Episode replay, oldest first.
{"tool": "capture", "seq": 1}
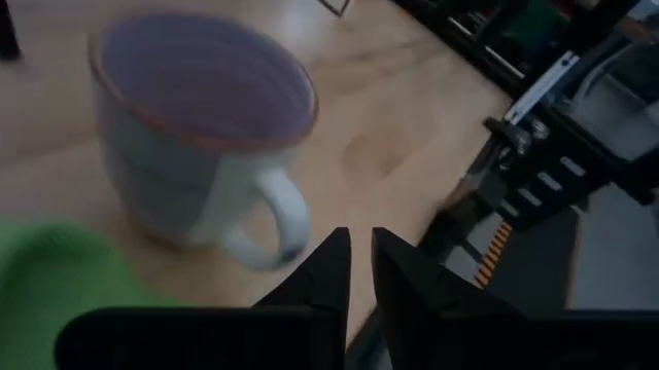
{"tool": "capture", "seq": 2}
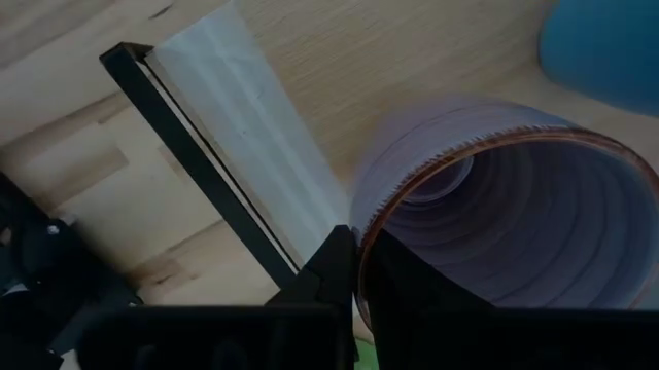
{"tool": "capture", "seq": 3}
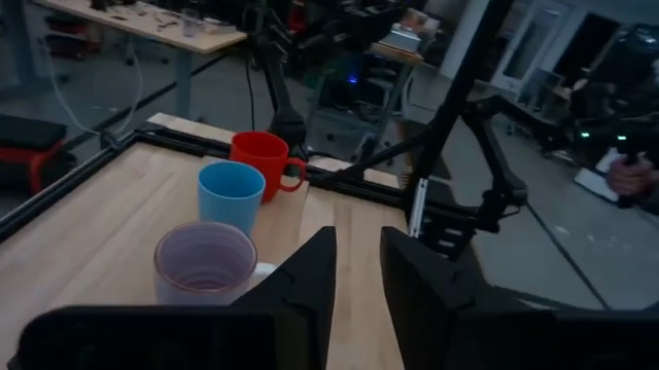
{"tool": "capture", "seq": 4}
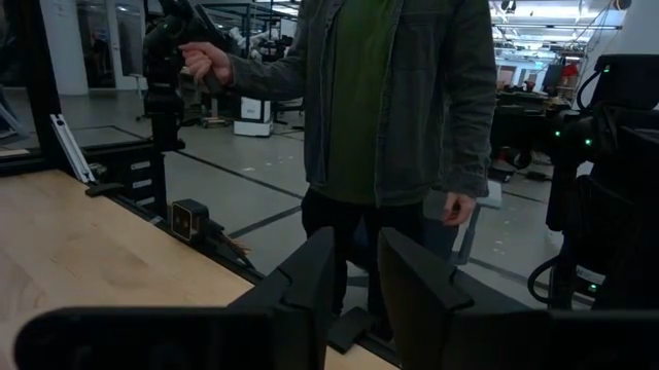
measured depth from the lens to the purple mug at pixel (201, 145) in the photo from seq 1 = 11.2 centimeters
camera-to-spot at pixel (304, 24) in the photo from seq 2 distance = 15.6 centimeters
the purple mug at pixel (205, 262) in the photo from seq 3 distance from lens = 32.4 centimeters
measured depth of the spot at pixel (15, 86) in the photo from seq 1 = 20.0 centimeters
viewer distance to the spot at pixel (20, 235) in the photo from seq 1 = 10.8 centimeters
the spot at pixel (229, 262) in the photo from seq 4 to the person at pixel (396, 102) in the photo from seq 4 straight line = 43.0 centimeters
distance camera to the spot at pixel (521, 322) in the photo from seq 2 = 3.5 centimeters
